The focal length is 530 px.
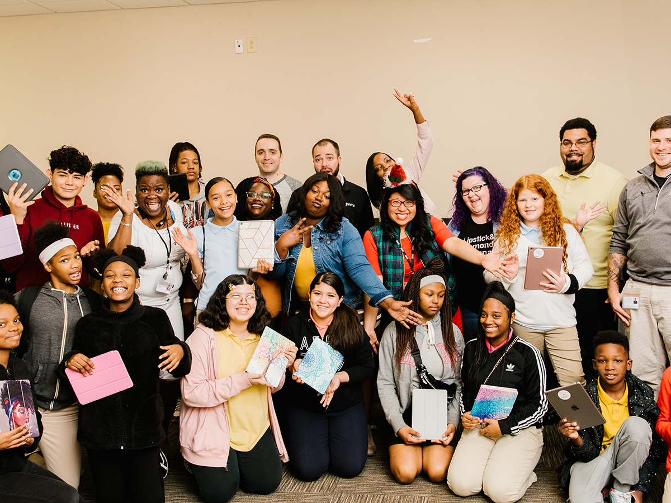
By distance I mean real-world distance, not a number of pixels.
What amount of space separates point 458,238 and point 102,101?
425 cm

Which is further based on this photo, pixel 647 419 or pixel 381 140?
pixel 381 140

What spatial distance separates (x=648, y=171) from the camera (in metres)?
3.20

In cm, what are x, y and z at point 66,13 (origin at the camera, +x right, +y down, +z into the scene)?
(-285, -253, 558)

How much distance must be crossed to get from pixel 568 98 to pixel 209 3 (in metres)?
3.64

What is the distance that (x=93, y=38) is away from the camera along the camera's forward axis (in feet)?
18.3

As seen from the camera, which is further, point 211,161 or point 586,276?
point 211,161

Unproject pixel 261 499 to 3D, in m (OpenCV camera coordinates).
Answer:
(-0.39, 1.33, 2.84)

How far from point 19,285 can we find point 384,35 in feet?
12.8

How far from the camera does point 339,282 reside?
3.05 meters

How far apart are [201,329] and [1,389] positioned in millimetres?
974

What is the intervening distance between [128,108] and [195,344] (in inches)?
146

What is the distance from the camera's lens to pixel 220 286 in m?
2.90

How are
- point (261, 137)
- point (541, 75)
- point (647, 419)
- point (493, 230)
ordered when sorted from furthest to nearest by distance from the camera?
point (541, 75) → point (261, 137) → point (493, 230) → point (647, 419)

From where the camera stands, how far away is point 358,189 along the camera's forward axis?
391cm

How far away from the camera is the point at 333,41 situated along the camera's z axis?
17.3 feet

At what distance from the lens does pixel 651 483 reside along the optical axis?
2.66 metres

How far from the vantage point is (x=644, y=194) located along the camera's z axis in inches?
125

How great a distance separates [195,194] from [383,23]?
260cm

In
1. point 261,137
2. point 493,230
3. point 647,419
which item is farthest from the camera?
point 261,137

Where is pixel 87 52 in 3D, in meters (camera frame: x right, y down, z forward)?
(-2.64, -2.12, 5.61)

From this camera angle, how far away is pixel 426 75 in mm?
5170

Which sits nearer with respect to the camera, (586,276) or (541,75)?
(586,276)
